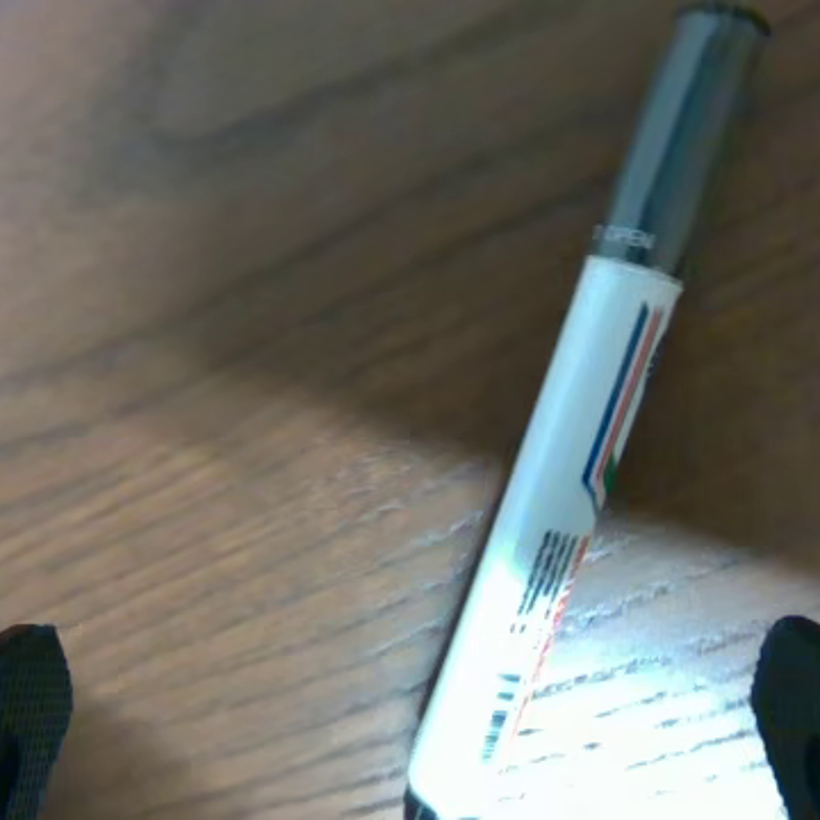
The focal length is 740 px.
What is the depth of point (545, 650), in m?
0.119
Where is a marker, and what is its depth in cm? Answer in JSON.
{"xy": [629, 285], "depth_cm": 10.9}
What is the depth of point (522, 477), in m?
0.115
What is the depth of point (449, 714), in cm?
12.0
